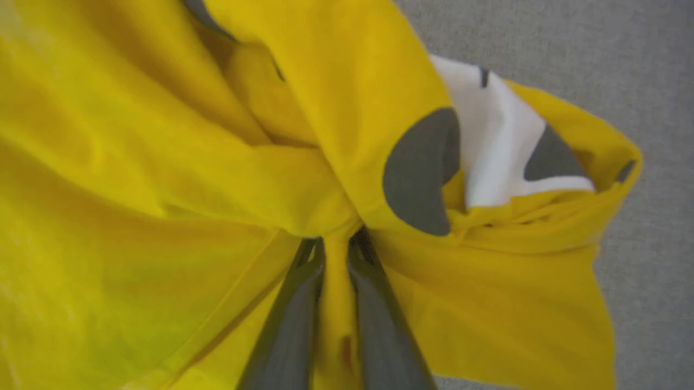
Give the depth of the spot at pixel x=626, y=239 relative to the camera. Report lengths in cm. 12 cm.
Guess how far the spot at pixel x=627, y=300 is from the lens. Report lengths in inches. 4 in.
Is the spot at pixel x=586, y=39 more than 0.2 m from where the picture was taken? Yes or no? No.
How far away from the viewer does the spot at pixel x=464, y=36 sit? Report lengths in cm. 12 cm.
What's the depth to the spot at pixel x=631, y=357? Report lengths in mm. 113 mm.
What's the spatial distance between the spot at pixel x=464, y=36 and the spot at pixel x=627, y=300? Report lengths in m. 0.14 m.
